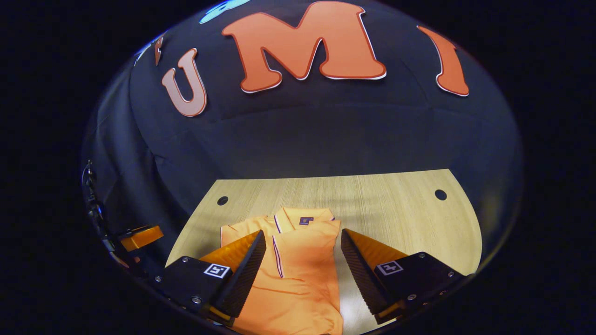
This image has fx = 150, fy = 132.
Question: Which is nearer to us in this shot, the spot at (346, 157) or the wooden table at (400, 218)?
Answer: The wooden table at (400, 218)

Question: 0.1 meters — is the orange polo shirt at (298, 265) closer than that to the camera?
Answer: No

Question: The spot at (365, 259): more than 0.17 meters from the lens or not?
Answer: No

Question: Who's closer to the camera, the spot at (282, 116) or the spot at (371, 160)?
Answer: The spot at (282, 116)

Question: In terms of distance from the camera, by what margin does the spot at (217, 136) exceed the spot at (208, 244)?
Answer: Approx. 0.116 meters

